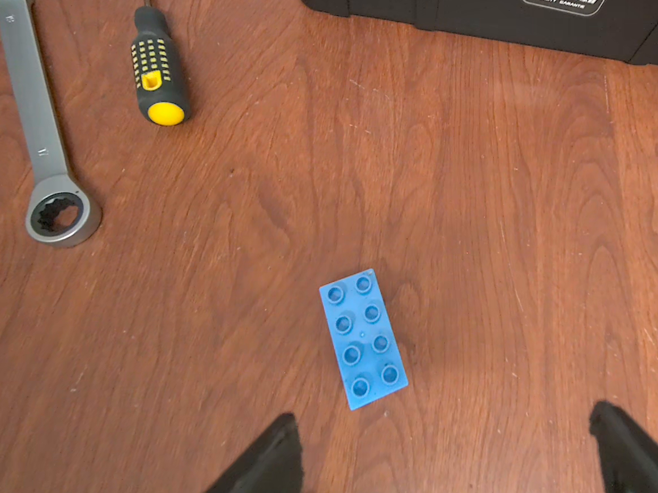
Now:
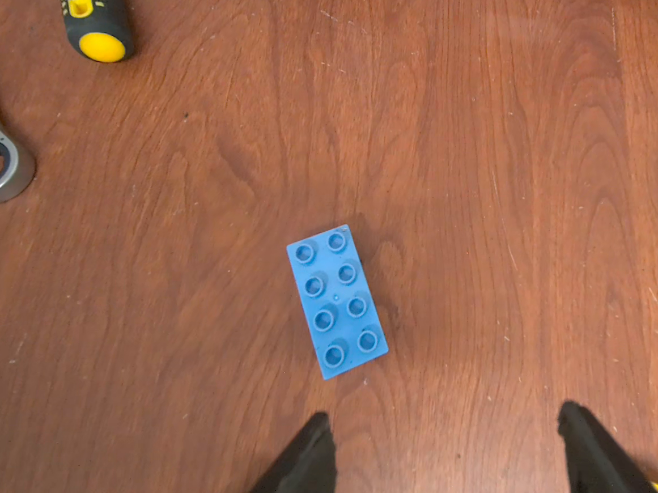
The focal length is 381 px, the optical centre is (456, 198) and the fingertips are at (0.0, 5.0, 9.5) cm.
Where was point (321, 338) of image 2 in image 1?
[349, 372]
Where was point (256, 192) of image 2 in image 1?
[291, 239]
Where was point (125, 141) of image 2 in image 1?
[179, 193]
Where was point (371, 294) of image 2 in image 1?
[393, 332]
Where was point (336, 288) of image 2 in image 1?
[363, 326]
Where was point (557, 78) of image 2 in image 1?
[557, 137]
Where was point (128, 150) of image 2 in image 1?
[181, 201]
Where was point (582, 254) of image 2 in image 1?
[582, 297]
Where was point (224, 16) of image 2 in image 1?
[267, 85]
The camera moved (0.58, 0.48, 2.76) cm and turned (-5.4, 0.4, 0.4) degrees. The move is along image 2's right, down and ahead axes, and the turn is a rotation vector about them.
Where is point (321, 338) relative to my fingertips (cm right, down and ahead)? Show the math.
Match in image 1: (349, 372)
Lens distortion: small
Without the rotation = (349, 372) rotated by (5.4, -0.4, -0.4) degrees = (351, 331)
Parallax in x = 351 − 321 = 30 px
Pixels from centre = 351 − 456 = -105 px
Depth = (focal length × move right − pixels from centre × move ahead) ÷ parallax = (381 × 0.58 − (-105) × 2.76) ÷ 30 = (220.98 − (-289.8)) ÷ 30 = 510.78 ÷ 30 = 17.0 cm
Right of the camera ≈ -6.0 cm
Down from the camera ≈ 5.8 cm
From the fingertips = (right, down, depth) − fingertips = (-6.0, 5.8, 17.0) − (0.0, 5.0, 9.5) = (-6.0, 0.8, 7.5) cm
Between the fingers? no
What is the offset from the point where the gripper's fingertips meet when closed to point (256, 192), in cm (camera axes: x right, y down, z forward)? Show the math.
Match in image 1: (291, 239)
Lens distortion: small
Without the rotation = (291, 239) rotated by (5.4, -0.4, -0.4) degrees = (289, 204)
Parallax in x = 289 − 256 = 33 px
Pixels from centre = 289 − 456 = -167 px
Depth = (focal length × move right − pixels from centre × move ahead) ÷ parallax = (381 × 0.58 − (-167) × 2.76) ÷ 33 = (220.98 − (-460.92)) ÷ 33 = 681.9 ÷ 33 = 20.7 cm
Right of the camera = (x − centre x) × depth ÷ focal length = (256 − 456) × 20.7 ÷ 381 = -10.9 cm
Down from the camera = (y − centre y) × depth ÷ focal length = (192 − 198) × 20.7 ÷ 381 = -0.3 cm
From the fingertips = (right, down, depth) − fingertips = (-10.9, -0.3, 20.7) − (0.0, 5.0, 9.5) = (-10.9, -5.3, 11.2) cm
Between the fingers? no
